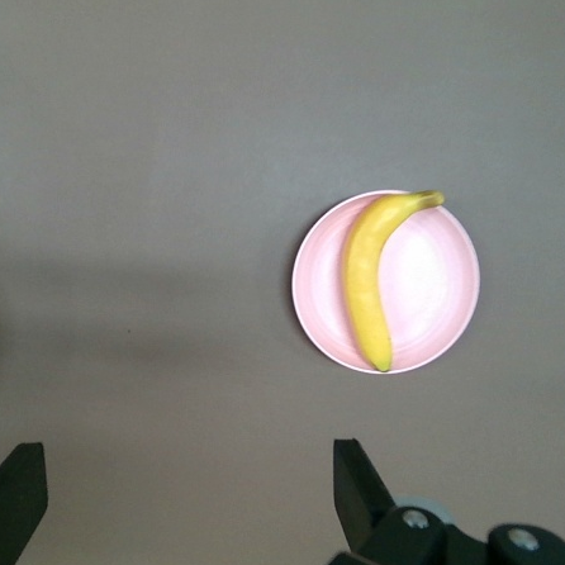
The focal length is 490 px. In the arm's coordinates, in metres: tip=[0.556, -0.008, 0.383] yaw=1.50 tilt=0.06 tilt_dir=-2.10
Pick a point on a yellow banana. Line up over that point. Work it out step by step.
Yellow banana: at (380, 218)
Where the gripper would land: (229, 293)
Error right in the image ~ 0.156 m
Error up in the image ~ 0.080 m
Image right, in the arm's axes = (cos(yaw), sin(yaw)) = (cos(1.50), sin(1.50)) = (0.071, 0.997)
Image up, in the arm's axes = (-sin(yaw), cos(yaw)) = (-0.997, 0.071)
Move = error right * image right + error up * image up = 0.156 * (0.071, 0.997) + 0.080 * (-0.997, 0.071) = (-0.069, 0.161) m
Target = tip + move = (0.556, -0.008) + (-0.069, 0.161) = (0.487, 0.153) m
Distance to move = sqrt((-0.069)**2 + 0.161**2) = 0.175 m
Already lined up (within 0.02 m)? 0.175 >= 0.02, so no
